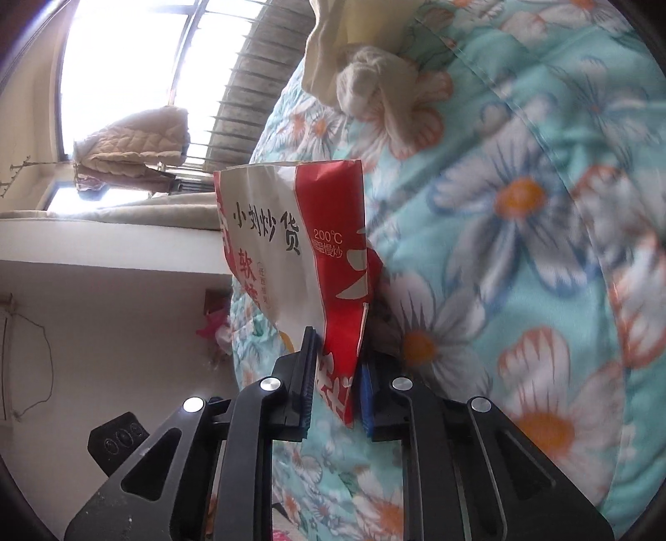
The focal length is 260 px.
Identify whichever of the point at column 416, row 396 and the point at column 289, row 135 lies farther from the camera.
Of the point at column 416, row 396 and the point at column 289, row 135, the one sitting further away is the point at column 289, row 135.

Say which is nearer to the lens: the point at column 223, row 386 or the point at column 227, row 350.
Looking at the point at column 223, row 386 and the point at column 227, row 350, the camera sits closer to the point at column 227, row 350.

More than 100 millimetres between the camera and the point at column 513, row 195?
no

